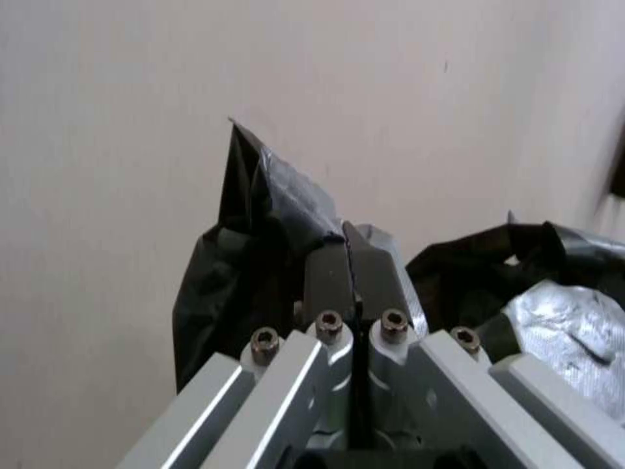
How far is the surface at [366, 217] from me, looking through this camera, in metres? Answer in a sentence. The surface at [366, 217] has a depth from the camera of 0.556 m.
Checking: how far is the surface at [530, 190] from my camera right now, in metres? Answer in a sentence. The distance between the lens and the surface at [530, 190] is 0.819 m.
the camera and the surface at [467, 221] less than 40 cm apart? nope
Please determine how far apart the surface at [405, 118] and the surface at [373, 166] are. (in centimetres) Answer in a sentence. Measured in 3D, the distance from the surface at [405, 118] to the surface at [373, 166] is 8.4 cm.
